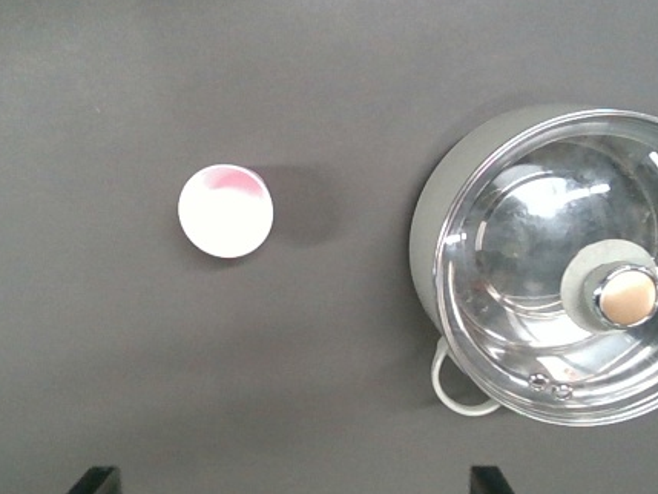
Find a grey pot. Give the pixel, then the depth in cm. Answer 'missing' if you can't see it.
(430, 230), 49 cm
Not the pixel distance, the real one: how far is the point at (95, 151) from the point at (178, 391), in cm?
25 cm.
